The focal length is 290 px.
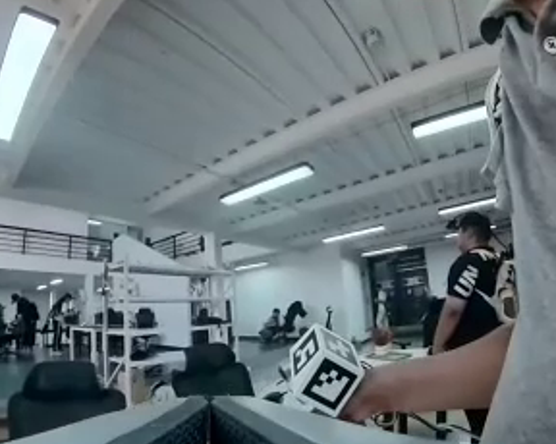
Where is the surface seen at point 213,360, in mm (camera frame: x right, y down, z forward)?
(-342, 782, 1510)

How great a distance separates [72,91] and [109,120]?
43.9 centimetres

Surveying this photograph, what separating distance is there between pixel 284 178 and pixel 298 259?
239.0 centimetres

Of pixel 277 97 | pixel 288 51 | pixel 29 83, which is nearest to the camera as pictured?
pixel 29 83

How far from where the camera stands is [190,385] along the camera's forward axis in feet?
4.297

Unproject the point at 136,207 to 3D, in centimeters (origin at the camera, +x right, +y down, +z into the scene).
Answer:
(-198.4, -24.2, 381.9)

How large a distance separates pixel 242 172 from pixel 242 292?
9.950ft

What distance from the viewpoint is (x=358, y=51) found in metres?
1.991

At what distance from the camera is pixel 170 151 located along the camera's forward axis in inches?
111.78

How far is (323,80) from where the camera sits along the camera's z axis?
2.252m

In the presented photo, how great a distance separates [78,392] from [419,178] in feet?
13.891

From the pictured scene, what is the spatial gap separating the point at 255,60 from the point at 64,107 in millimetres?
1521

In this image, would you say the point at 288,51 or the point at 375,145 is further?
the point at 375,145

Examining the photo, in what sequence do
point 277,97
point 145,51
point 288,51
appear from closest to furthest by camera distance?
1. point 145,51
2. point 288,51
3. point 277,97

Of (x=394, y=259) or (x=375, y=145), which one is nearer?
(x=375, y=145)

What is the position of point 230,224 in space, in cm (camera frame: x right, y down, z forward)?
(-74.3, 4.0, 463.8)

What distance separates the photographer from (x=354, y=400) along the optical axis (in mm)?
325

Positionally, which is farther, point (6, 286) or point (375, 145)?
point (6, 286)

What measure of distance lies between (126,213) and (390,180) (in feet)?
12.043

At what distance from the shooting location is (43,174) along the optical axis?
104.17 inches

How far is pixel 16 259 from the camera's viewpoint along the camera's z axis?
4.090 metres

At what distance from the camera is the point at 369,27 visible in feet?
5.927

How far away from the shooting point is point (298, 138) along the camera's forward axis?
2.724 m
